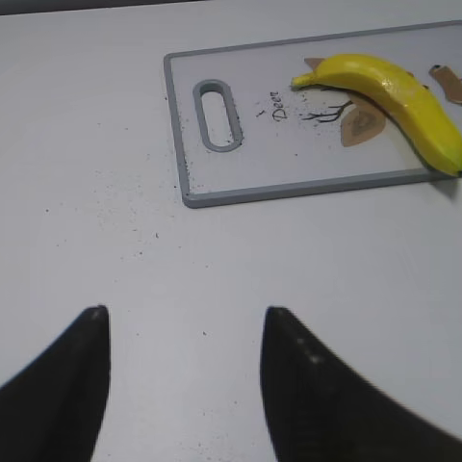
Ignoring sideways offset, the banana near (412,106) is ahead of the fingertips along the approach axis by 34.2 centimeters.
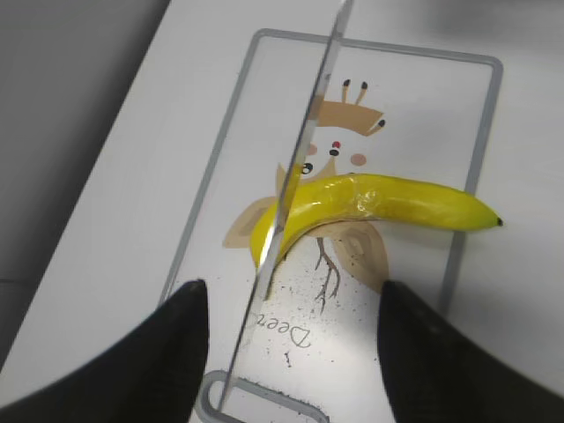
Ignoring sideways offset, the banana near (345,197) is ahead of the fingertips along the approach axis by 19.8 centimeters.
